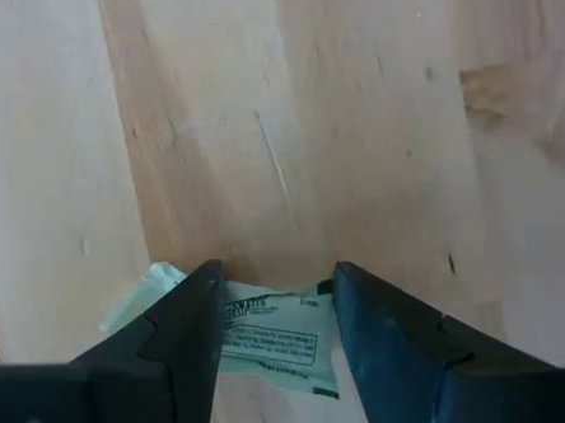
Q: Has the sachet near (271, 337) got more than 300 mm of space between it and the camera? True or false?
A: false
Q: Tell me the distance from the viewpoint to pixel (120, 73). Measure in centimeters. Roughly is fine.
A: 10
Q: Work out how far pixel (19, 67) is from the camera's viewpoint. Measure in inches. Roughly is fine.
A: 4
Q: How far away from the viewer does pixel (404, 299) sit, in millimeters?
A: 85
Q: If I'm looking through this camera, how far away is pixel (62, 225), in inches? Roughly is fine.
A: 4
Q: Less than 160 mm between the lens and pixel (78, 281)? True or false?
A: true
